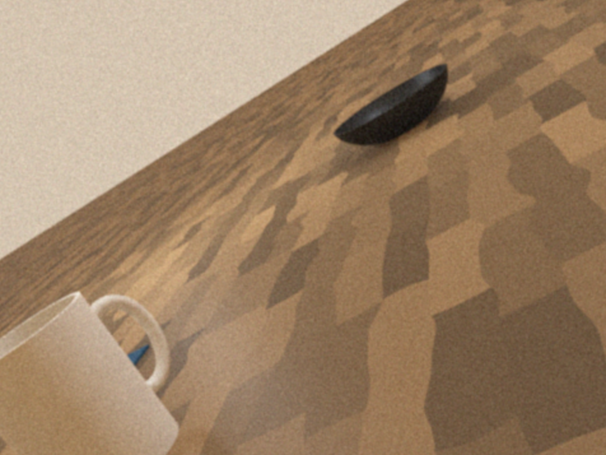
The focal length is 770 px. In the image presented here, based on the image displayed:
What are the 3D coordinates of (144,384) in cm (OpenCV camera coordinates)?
(-10.1, 10.0, 48.9)

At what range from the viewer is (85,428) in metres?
0.447

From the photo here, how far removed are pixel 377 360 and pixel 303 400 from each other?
0.048 metres

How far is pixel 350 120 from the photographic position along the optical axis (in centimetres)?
104.1

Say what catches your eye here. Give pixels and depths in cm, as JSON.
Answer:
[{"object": "bowl", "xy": [400, 114], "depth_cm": 90.6}, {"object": "mug", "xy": [75, 402], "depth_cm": 44.5}]

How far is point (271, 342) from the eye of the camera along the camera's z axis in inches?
21.48

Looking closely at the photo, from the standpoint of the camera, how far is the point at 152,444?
468 mm

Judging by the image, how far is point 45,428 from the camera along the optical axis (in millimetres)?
442

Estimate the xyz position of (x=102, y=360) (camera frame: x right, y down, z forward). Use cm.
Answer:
(-12.0, 7.9, 46.2)

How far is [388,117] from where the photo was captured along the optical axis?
906mm

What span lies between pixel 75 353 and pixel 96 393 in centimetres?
2.6

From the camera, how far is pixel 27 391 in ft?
1.434

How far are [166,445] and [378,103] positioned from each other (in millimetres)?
681

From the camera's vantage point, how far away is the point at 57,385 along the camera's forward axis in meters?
0.441
